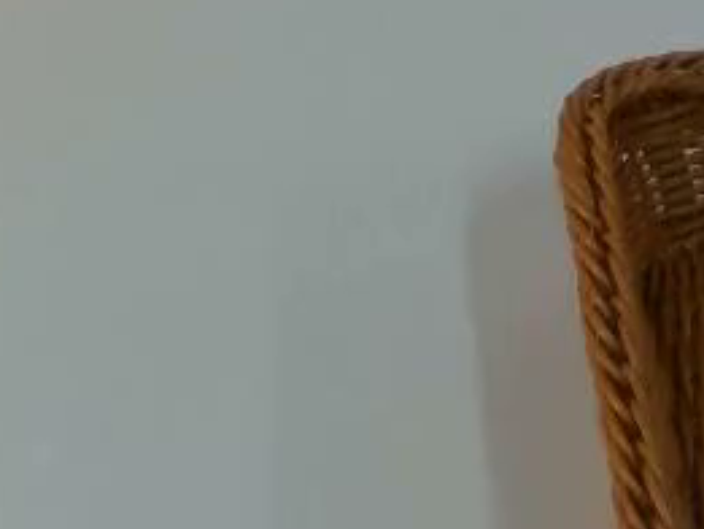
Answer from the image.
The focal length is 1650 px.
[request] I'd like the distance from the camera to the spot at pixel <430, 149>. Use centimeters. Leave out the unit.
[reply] 60.5
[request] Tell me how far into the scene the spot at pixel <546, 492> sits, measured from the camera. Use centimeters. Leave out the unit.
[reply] 49.3
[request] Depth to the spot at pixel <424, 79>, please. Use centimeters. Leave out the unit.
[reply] 63.3
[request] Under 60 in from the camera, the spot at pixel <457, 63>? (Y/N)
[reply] Y
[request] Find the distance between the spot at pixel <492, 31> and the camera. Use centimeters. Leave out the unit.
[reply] 65.5
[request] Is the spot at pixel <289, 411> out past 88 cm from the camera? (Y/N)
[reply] N
